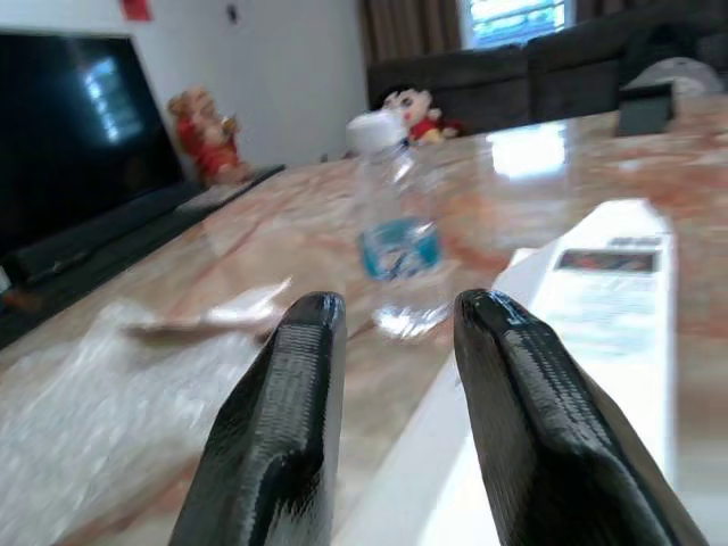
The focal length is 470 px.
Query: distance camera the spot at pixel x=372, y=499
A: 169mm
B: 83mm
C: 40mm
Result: A: 169mm
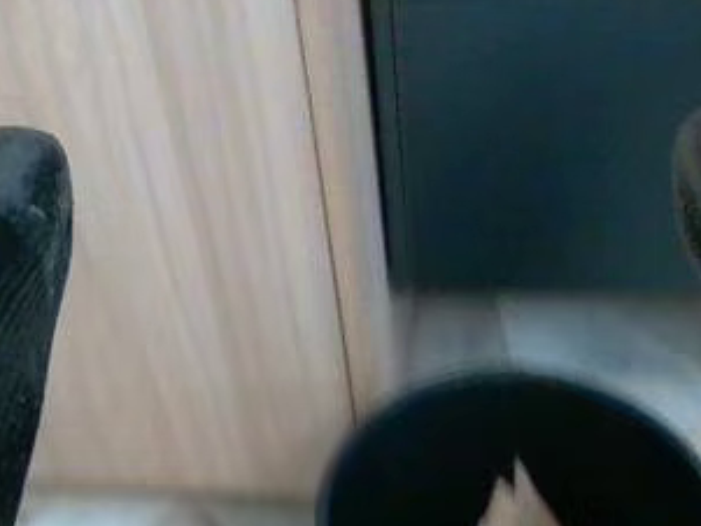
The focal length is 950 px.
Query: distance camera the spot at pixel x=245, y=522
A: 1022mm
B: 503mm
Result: A: 1022mm
